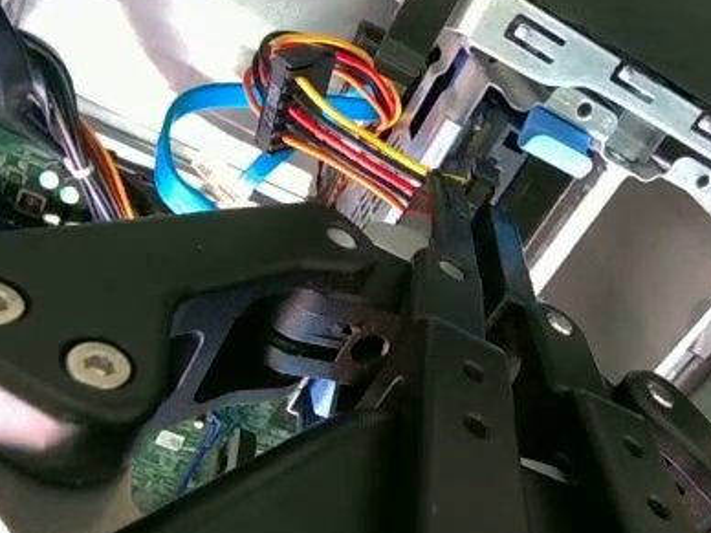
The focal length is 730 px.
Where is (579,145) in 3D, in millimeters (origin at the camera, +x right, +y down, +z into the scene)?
(50, -27, 159)

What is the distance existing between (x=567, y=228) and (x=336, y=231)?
8.1cm

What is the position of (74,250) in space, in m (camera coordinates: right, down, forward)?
(-0.033, -0.002, 0.087)

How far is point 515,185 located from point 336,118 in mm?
45

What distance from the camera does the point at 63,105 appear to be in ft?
0.791

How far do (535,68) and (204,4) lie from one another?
19.5 centimetres

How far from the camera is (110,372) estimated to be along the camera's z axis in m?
0.074

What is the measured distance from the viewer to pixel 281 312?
11.0 centimetres

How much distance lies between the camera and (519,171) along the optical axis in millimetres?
169

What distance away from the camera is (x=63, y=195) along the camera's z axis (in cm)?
31.3

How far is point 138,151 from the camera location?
321mm

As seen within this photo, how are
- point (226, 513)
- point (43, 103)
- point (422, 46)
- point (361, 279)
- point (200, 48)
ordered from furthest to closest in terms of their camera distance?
point (200, 48)
point (43, 103)
point (422, 46)
point (361, 279)
point (226, 513)

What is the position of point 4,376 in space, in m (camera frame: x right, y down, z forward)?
(-0.032, 0.010, 0.069)

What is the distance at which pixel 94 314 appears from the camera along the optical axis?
0.080 metres

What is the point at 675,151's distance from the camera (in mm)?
163

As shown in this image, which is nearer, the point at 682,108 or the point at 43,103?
the point at 682,108

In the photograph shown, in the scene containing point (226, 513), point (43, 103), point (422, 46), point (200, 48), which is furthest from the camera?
point (200, 48)

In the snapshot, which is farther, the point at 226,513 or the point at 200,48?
the point at 200,48

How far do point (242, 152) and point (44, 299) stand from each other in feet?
0.734

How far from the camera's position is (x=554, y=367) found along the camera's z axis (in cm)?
11.4

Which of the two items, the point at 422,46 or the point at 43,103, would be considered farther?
the point at 43,103

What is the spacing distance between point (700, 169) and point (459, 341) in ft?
0.319
